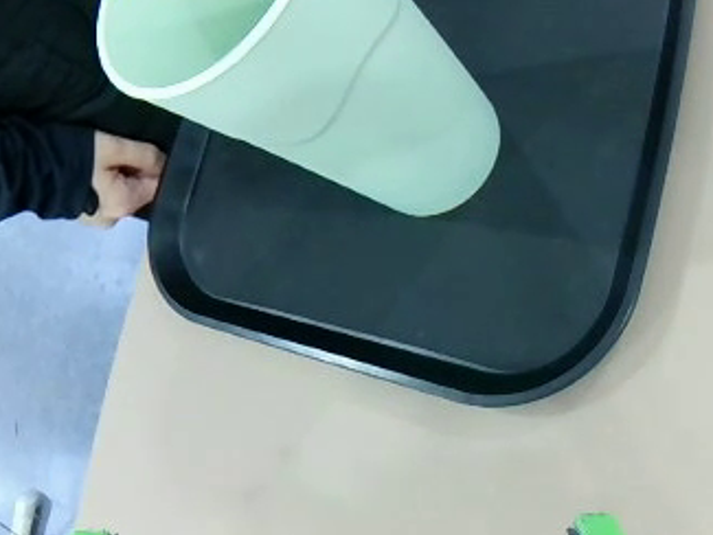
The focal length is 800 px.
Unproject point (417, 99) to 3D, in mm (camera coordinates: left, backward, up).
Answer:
(-21, -271, 58)

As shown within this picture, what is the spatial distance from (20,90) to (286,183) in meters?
0.258

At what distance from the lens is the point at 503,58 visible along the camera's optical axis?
344 mm

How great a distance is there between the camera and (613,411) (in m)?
0.286

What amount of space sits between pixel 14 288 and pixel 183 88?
6.248 feet

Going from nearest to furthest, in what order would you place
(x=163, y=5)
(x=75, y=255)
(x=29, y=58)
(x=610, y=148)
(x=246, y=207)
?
(x=163, y=5), (x=610, y=148), (x=246, y=207), (x=29, y=58), (x=75, y=255)

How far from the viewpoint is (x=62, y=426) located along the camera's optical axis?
1711 mm

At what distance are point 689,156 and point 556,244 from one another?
6.5 cm

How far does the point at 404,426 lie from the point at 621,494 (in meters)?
0.097

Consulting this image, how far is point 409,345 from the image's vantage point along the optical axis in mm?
335

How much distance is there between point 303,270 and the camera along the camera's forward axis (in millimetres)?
374

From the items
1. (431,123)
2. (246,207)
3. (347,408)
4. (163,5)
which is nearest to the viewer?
(163,5)

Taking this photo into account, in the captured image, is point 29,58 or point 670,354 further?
point 29,58

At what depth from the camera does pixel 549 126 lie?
0.325m

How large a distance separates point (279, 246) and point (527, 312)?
0.431 feet

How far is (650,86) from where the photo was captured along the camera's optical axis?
1.001 feet

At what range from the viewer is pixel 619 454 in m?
0.280

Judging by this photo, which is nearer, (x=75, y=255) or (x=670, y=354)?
(x=670, y=354)

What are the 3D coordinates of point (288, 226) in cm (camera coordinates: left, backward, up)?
(3.3, -38.5, 2.0)

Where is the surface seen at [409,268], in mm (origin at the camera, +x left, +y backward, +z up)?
(-23, -344, 0)

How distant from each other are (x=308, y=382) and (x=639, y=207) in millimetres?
167

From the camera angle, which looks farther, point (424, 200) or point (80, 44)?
point (80, 44)

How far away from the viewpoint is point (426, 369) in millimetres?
324
